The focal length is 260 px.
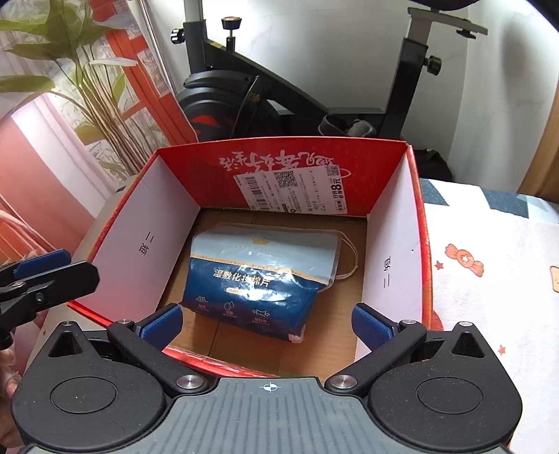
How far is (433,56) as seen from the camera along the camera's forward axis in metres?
0.408

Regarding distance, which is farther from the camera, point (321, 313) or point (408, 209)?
point (321, 313)

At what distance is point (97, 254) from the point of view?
0.782 feet

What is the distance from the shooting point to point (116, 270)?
259mm

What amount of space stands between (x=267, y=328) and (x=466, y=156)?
36.48 inches

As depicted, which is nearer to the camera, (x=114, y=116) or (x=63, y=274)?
(x=63, y=274)

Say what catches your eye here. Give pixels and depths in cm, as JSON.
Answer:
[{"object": "plant", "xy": [87, 87], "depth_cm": 37.6}, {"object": "open red box", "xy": [280, 154], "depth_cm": 27.1}, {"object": "black exercise bike", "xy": [245, 101], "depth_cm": 67.2}, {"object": "patterned white cloth", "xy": [489, 265], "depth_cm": 24.4}]

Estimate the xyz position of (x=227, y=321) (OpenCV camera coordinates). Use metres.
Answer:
(-0.041, 0.079, 0.257)

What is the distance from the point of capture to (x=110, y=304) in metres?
0.247

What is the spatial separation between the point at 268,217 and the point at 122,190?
37.2 cm

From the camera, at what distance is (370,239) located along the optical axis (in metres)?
0.283

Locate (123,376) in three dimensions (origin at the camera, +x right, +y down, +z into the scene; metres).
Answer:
(-0.037, 0.034, 0.053)

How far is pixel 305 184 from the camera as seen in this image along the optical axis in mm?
296

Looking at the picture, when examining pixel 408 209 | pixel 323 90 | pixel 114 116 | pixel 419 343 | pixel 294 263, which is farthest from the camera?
pixel 323 90

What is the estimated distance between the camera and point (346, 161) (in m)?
0.254

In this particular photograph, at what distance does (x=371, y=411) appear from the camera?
4.6cm

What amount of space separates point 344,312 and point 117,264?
0.834 ft

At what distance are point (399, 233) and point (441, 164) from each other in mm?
930
